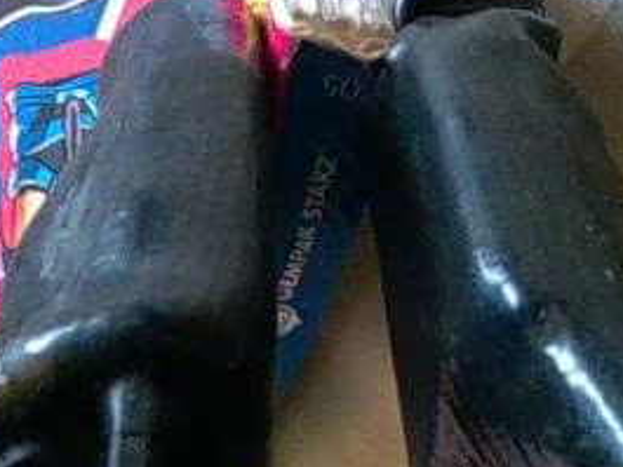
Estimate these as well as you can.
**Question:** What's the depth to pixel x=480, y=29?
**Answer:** 96 millimetres

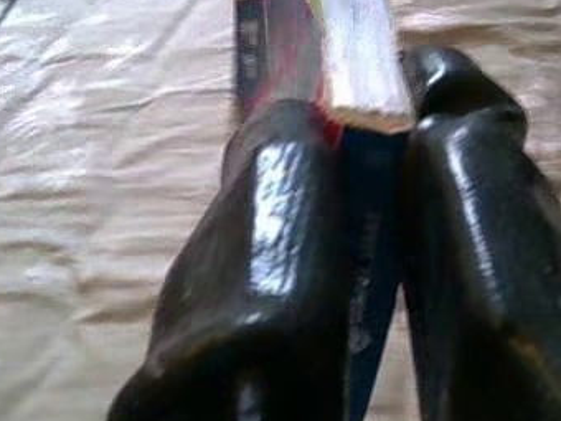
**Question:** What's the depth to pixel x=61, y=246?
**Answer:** 578 millimetres

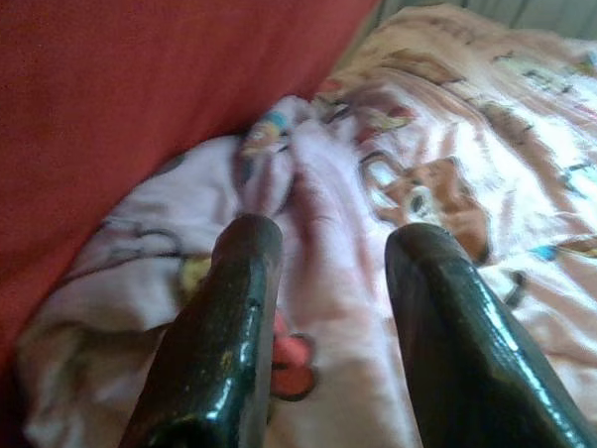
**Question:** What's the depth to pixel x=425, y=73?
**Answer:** 779 millimetres

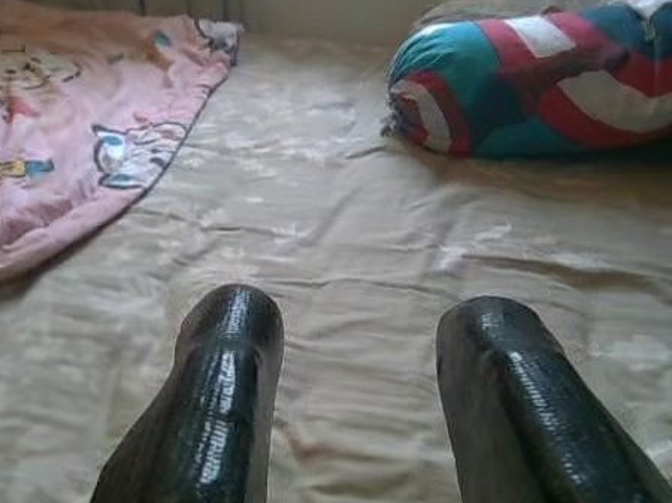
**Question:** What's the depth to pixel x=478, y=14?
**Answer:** 1106 millimetres

